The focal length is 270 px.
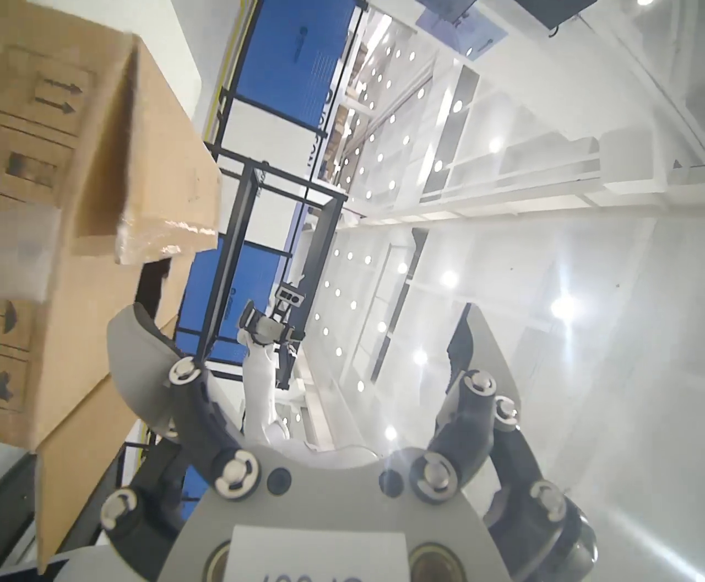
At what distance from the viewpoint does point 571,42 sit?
2646 millimetres

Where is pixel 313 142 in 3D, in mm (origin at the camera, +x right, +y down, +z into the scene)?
(-269, -1766, 2994)

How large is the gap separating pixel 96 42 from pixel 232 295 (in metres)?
3.252

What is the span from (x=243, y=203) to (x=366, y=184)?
6.436 m

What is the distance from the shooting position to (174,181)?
21.0 centimetres

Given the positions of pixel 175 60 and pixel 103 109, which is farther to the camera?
pixel 175 60

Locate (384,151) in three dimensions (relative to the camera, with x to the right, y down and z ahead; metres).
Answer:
(1.141, -3.444, 6.224)

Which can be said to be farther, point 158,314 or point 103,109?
point 158,314

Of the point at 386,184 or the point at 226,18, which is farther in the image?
the point at 386,184

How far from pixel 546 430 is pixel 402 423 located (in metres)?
2.546

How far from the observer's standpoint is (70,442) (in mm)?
167

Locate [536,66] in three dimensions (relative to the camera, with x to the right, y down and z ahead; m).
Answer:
(2.365, -2.717, 2.858)

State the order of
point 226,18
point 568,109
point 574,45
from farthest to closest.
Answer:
point 568,109 → point 574,45 → point 226,18

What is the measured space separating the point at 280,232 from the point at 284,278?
551mm

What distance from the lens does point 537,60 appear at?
9.067ft

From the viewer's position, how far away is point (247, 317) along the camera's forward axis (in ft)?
1.715

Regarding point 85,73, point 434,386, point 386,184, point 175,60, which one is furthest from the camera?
point 386,184

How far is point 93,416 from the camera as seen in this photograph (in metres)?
0.199

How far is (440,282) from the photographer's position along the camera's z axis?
5164 mm

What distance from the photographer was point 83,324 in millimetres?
161

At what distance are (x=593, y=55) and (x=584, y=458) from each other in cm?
464.4

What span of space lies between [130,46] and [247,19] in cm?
377.4

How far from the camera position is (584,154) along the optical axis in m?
3.953
